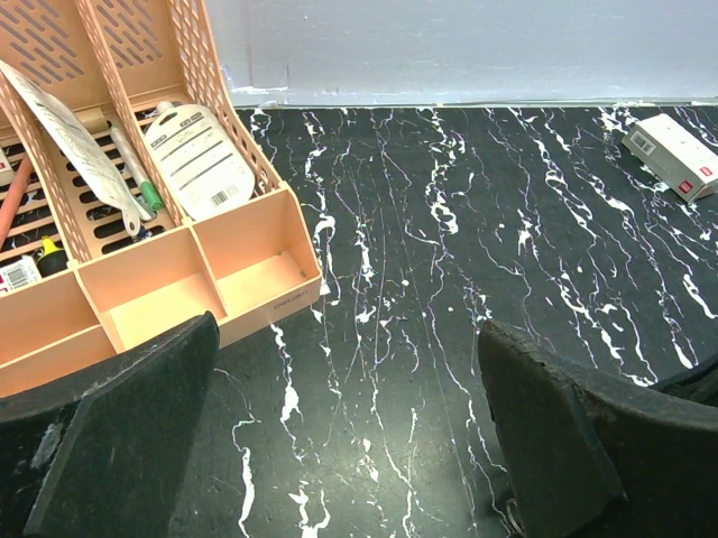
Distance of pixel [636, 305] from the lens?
43.8 cm
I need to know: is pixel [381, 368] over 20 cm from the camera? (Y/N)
Y
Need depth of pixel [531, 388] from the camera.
10.5 cm
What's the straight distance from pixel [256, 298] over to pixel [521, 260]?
26.8 cm
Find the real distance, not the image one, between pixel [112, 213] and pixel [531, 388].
43.0 cm
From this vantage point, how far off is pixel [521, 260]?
45.1 cm
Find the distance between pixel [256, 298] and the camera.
39.1 cm
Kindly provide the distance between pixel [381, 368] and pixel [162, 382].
28.0 cm
